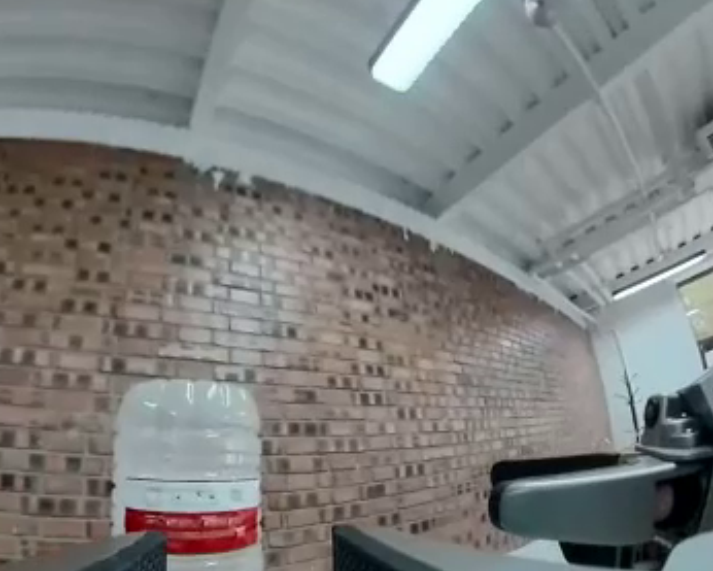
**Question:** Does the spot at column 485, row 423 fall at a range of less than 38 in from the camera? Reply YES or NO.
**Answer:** NO

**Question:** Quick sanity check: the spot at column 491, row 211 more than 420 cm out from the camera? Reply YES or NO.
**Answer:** NO

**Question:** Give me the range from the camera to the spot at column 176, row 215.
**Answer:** approximately 110.0 cm

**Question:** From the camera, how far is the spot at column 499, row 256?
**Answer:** approximately 315.1 cm

